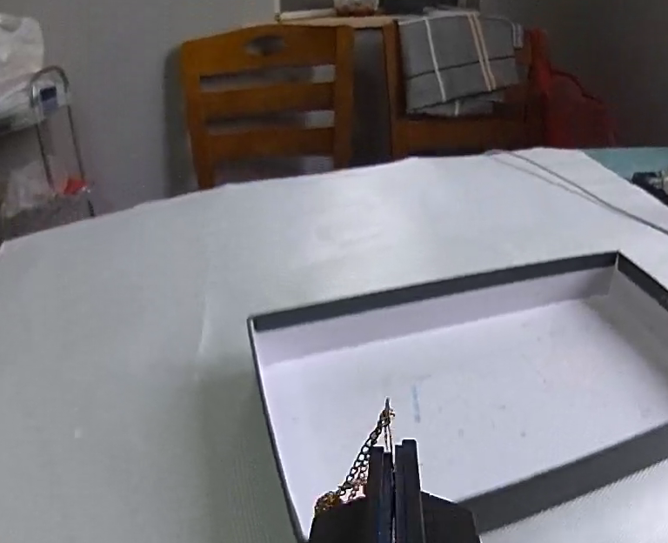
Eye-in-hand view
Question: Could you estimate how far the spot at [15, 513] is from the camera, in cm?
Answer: 25.3 centimeters

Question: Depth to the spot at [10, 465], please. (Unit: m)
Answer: 0.286 meters

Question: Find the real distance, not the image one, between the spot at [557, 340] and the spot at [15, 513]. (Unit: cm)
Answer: 37.5 centimeters

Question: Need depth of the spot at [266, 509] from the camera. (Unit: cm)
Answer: 25.7 centimeters

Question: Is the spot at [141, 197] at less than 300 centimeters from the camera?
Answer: yes

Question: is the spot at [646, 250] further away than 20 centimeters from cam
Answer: yes

